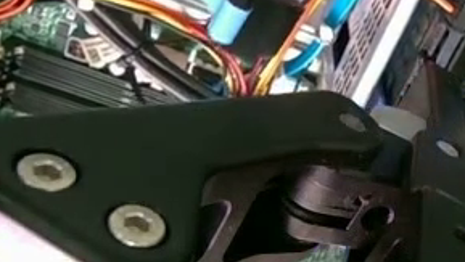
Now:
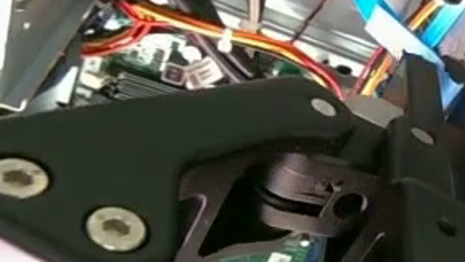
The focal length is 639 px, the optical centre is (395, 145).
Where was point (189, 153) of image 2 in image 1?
on the gripper
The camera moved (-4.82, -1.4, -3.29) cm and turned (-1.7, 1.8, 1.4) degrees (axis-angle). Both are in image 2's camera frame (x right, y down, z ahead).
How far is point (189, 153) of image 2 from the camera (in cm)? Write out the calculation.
In image 1: it moves with the camera, so can't triangulate
Depth ≈ 8.4 cm
